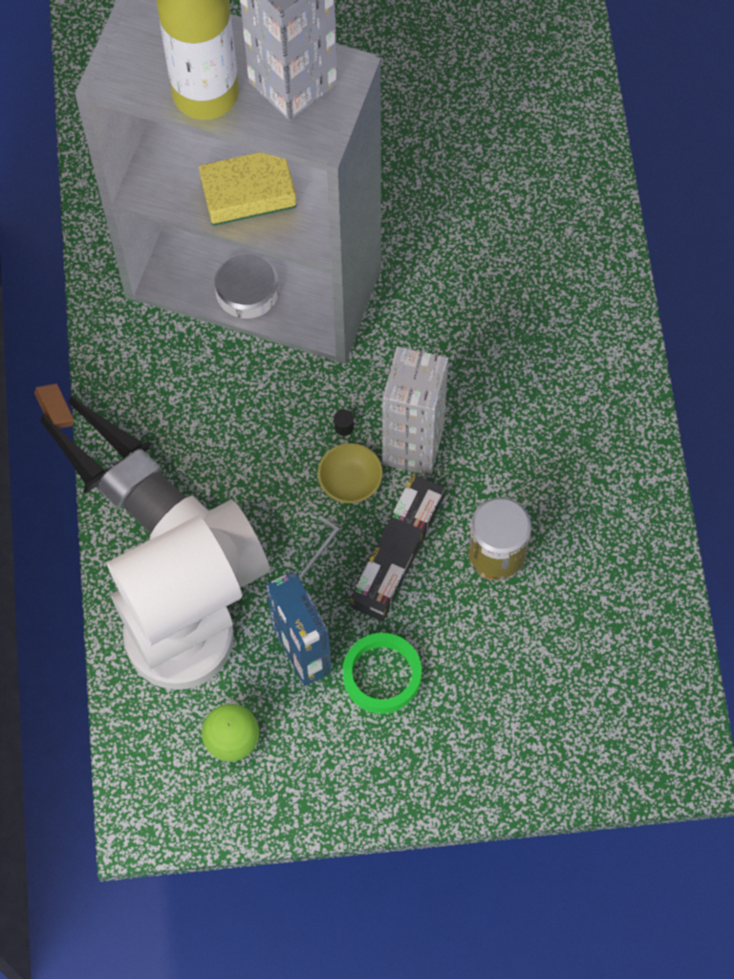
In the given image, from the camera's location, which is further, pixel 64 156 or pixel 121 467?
pixel 64 156

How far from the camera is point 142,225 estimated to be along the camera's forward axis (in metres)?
2.799

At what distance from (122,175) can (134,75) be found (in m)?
0.244

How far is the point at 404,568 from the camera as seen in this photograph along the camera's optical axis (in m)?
2.685

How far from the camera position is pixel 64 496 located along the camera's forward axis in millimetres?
3486

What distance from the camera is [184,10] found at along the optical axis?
2206 millimetres

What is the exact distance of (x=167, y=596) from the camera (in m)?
2.290

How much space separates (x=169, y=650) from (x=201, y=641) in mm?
49

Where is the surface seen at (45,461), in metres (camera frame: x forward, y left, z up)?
(3.510, 0.532, 0.047)

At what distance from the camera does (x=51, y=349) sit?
11.767ft

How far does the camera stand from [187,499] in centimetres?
266.3

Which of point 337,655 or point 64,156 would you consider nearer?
point 337,655

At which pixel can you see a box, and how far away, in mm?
(398,548), 2694 mm

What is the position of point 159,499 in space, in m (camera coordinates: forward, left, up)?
(2.659, 0.260, -0.013)

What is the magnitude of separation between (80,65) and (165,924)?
128.2cm

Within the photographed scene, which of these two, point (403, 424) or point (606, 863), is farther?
point (606, 863)

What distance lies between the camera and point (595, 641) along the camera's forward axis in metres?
2.686

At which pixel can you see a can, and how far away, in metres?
(499,538), 2.621 metres

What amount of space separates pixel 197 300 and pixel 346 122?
0.537m
